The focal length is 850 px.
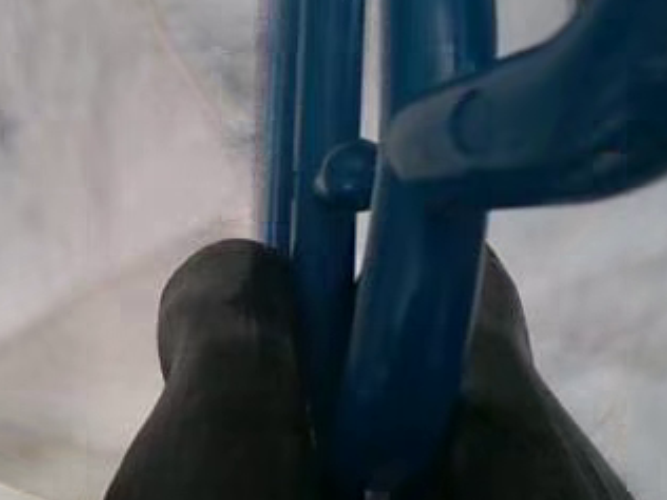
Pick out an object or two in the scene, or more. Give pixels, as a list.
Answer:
- blue hanger (412, 138)

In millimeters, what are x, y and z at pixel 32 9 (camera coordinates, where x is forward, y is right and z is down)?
(635, -235, -188)

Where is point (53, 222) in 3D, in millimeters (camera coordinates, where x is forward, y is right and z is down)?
(667, -227, -21)

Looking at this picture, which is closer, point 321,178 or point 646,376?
point 321,178

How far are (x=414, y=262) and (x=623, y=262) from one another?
0.596 metres

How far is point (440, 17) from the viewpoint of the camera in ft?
0.216

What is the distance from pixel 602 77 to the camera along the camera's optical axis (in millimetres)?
63

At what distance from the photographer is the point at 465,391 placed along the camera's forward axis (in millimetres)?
69

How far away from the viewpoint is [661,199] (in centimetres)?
61.0

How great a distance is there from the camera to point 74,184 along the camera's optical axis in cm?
65.4

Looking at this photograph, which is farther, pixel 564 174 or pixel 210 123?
pixel 210 123

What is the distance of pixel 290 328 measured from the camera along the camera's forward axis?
7.9cm

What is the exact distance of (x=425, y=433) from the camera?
66 mm

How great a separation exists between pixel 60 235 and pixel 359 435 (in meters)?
0.643

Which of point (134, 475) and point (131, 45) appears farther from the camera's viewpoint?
point (131, 45)

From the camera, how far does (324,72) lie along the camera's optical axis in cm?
9.6

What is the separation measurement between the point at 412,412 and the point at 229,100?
57.7 centimetres

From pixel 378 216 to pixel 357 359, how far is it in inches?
0.44
